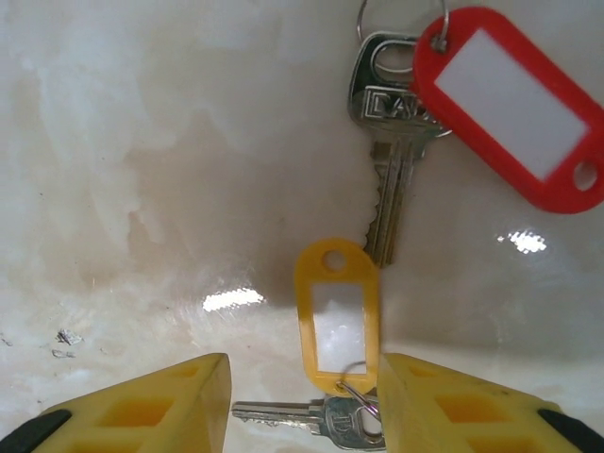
Seen from the camera, of the yellow tag at pixel (334, 263) and the red tag at pixel (494, 89) the further one is the yellow tag.
The estimated depth of the metal key at pixel (336, 419) from the camera is 11.7 centimetres.
A gripper closing on the yellow tag at pixel (334, 263) needs an opening of about 2.2 centimetres.
The real-world distance between the metal key at pixel (336, 419) and the red tag at pixel (494, 89) is approximately 10.2 centimetres.
